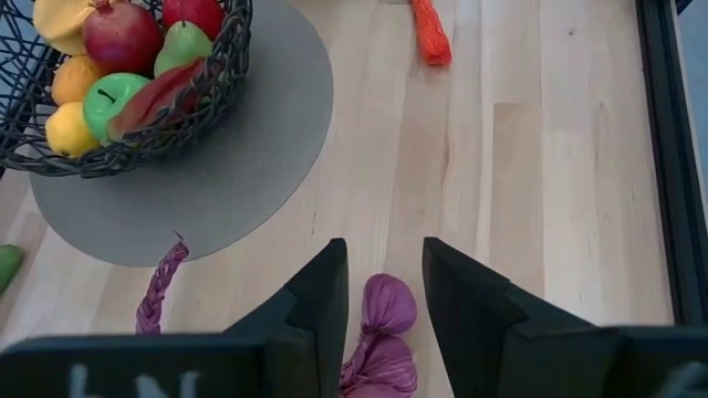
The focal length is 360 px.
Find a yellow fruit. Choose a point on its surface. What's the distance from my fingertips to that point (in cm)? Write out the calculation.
Where the fingertips would meet: at (389, 258), depth ≈ 10.9 cm
Yellow fruit: at (72, 142), depth ≈ 35.2 cm
Ahead = object depth − fingertip depth = 35.2 − 10.9 = 24.3 cm
Right of the fingertips ≈ -29.5 cm
Down from the fingertips ≈ -7.5 cm
Straight-line distance = √(ahead² + right² + down²) = √(24.3² + (-29.5)² + (-7.5)²) = 38.9 cm
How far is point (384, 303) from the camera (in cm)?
27.9
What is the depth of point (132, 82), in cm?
34.5
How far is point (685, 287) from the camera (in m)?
0.283
